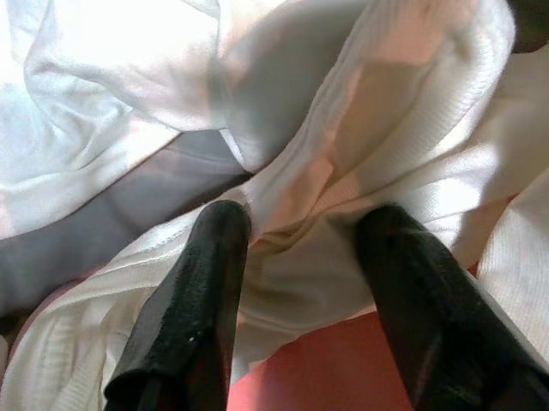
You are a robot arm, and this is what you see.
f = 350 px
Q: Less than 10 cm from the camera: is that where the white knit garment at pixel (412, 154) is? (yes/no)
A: Yes.
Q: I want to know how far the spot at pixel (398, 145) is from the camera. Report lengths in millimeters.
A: Depth: 87 mm.
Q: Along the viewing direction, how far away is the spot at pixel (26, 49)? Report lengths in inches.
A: Estimated at 5.5 in.
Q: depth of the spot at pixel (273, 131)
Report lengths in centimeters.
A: Estimated at 13.8 cm.
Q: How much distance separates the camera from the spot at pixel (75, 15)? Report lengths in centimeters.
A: That's 12.3 cm.
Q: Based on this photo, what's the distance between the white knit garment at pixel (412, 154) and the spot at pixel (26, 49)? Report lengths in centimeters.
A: That's roughly 15.2 cm.
